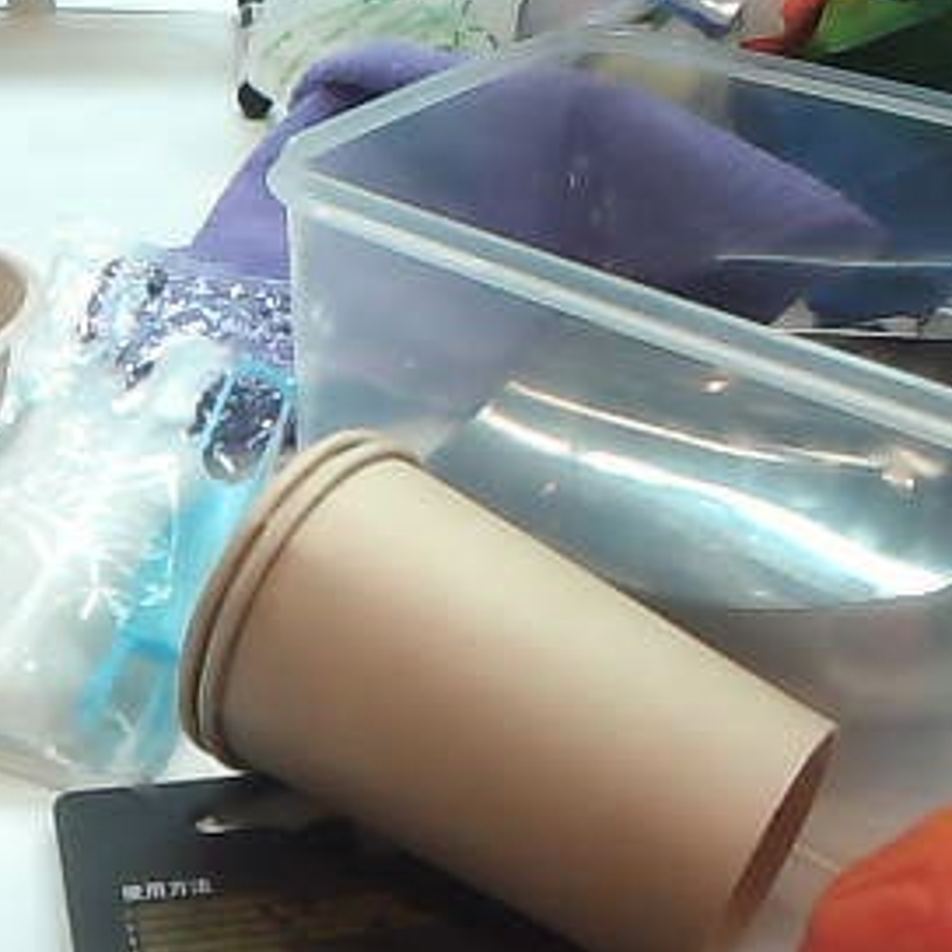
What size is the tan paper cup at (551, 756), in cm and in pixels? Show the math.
Actual span ≈ 10.5 cm
Opposite edges: (231, 553), (765, 893)
Span in the image = √((765 - 231)² + (893 - 553)²) = 633 px
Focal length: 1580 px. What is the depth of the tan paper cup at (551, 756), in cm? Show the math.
Distance = focal length · actual span / span in the image = 1580 · 10.5 / 633 = 26.2 cm
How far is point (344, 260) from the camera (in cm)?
32.8
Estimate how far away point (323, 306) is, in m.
0.338
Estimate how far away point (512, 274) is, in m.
0.291
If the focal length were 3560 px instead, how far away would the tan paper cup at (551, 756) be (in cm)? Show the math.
Distance = focal length · actual span / span in the image = 3560 · 10.5 / 633 = 59.1 cm
